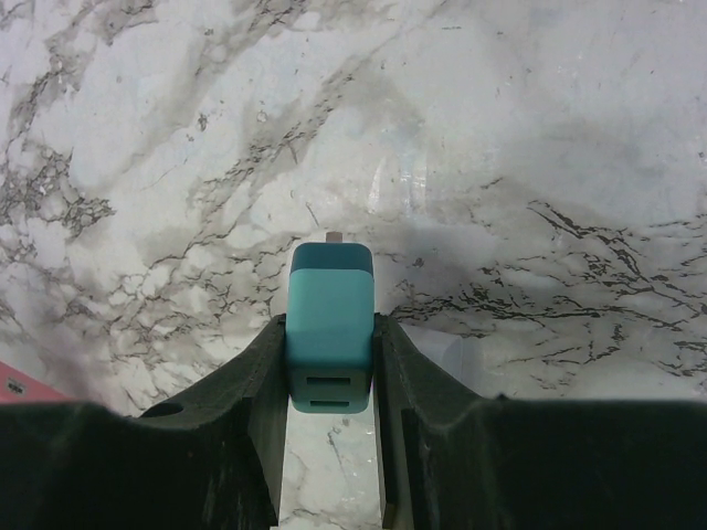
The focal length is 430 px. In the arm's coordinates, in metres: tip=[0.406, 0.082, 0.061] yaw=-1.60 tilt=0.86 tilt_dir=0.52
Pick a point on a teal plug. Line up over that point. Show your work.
Teal plug: at (329, 304)
Spot straight below the gripper: (397, 298)
Gap right in the picture ≈ 0.009 m (measured in the arm's xy plane; from this camera angle, the point appears left of the landing spot)
Gap up in the picture ≈ 0.013 m
Picture right, in the arm's axes = (cos(yaw), sin(yaw)) = (cos(-1.60), sin(-1.60)) = (-0.029, -1.000)
Picture up, in the arm's axes = (-sin(yaw), cos(yaw)) = (1.000, -0.029)
Move = gap right * picture right + gap up * picture up = 0.009 * (-0.029, -1.000) + 0.013 * (1.000, -0.029) = (0.013, -0.009) m
New position = tip + move = (0.406, 0.082) + (0.013, -0.009) = (0.419, 0.073) m
Distance to move = sqrt(0.013^2 + (-0.009)^2) = 0.016 m
Lined up to begin with (within 0.02 m)? 0.016 < 0.02, so yes
